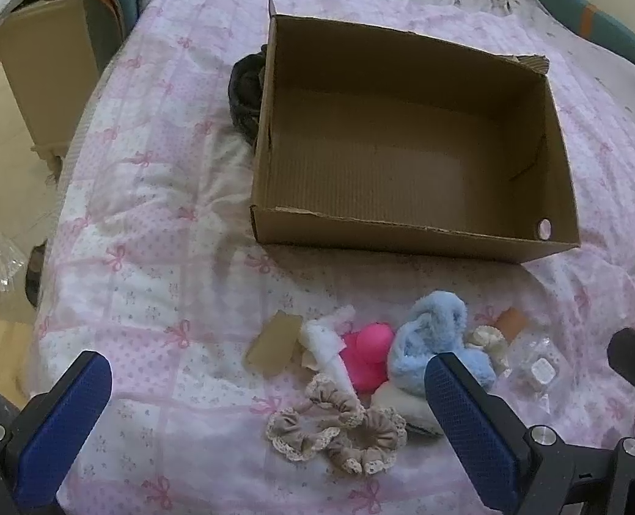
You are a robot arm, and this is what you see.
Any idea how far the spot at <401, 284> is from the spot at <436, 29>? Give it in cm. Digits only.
68.0
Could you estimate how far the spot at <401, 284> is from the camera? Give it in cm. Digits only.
31.0
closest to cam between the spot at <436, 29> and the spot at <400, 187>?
spot at <400, 187>
